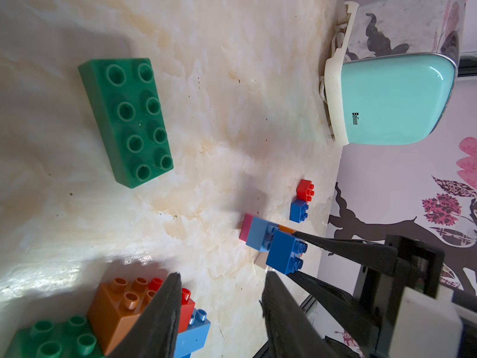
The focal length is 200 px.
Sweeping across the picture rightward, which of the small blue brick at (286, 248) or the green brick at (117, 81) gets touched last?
the small blue brick
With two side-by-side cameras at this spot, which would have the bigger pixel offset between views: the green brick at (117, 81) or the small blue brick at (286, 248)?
the green brick
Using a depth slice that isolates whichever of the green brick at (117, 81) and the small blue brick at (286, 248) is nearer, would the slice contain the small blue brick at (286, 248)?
no
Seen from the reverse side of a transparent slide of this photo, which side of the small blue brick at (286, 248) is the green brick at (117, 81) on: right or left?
right
